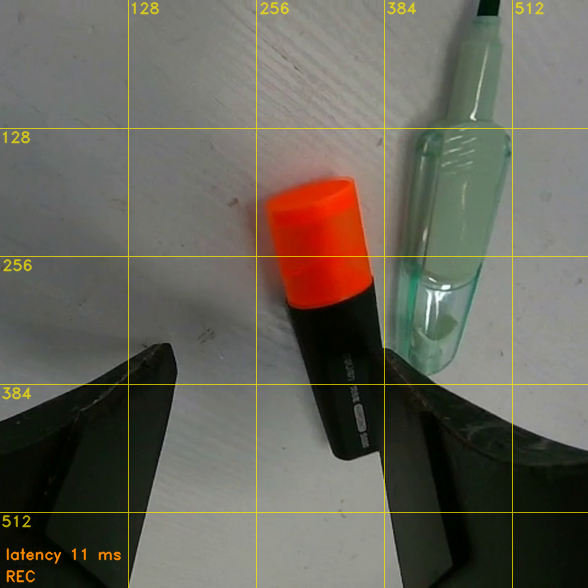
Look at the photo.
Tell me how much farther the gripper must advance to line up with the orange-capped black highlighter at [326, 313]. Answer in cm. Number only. 0.5
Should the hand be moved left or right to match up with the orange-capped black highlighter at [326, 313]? right
